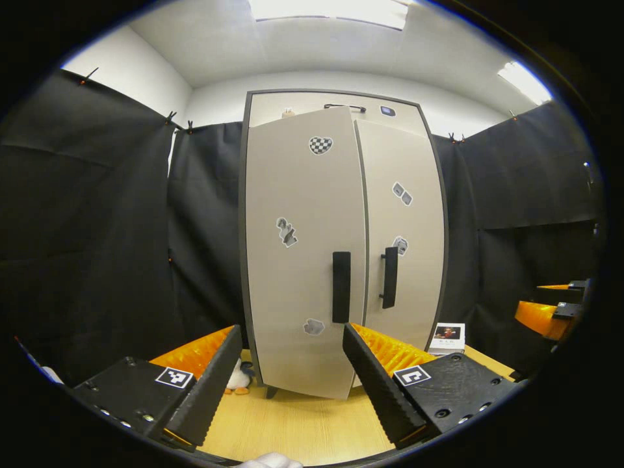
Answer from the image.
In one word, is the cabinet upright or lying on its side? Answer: Upright
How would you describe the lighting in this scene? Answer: The scene is brightly lit by ceiling lights.
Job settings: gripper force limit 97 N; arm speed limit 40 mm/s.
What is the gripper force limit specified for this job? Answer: 97 N
Camera-to-black vertical handle seen at (x=341, y=286) range? Answer: 354 millimeters
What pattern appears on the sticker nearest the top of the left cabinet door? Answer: A black-and-white checkered pattern
